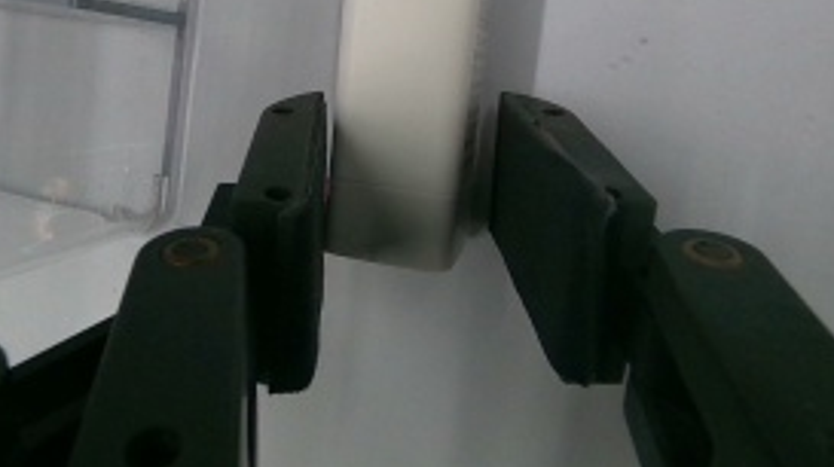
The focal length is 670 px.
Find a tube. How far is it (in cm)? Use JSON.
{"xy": [413, 7], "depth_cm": 8.7}
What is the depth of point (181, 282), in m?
0.067
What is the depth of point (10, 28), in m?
0.142
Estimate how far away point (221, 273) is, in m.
0.068
